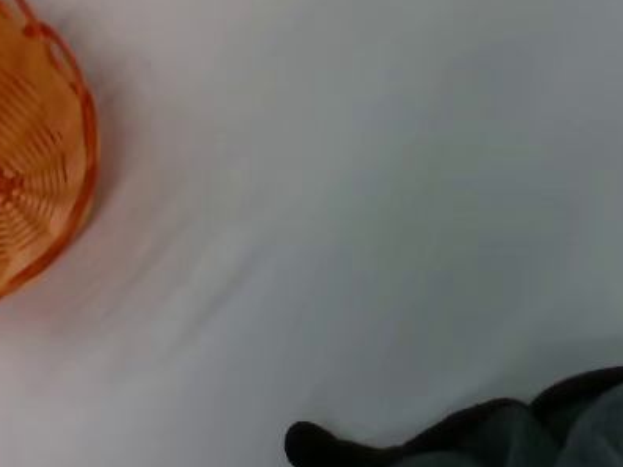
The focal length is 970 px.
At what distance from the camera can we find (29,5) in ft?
1.105

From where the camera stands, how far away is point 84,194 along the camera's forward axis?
330mm

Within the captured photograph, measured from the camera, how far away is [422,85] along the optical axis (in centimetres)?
33.0

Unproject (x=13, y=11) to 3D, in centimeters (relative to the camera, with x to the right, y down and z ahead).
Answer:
(-10.1, -7.6, 33.6)

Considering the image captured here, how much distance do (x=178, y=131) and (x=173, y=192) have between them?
0.021 metres

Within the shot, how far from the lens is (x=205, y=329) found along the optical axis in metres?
0.332

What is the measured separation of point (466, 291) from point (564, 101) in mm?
72

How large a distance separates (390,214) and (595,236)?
0.068m

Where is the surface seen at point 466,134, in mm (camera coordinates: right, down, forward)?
(52, -33, 328)

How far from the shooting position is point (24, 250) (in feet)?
1.059

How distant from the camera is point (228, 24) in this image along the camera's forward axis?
0.335 meters

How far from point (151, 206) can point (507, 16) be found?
136 millimetres

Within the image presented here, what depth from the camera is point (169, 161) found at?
334 mm

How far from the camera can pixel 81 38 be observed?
33.8 centimetres

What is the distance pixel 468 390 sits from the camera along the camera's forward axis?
0.325 meters

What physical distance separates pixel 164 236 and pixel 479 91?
0.385 ft

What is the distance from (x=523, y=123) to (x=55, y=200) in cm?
15.7

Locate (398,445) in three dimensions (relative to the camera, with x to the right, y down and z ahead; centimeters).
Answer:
(2.9, 7.1, 32.4)
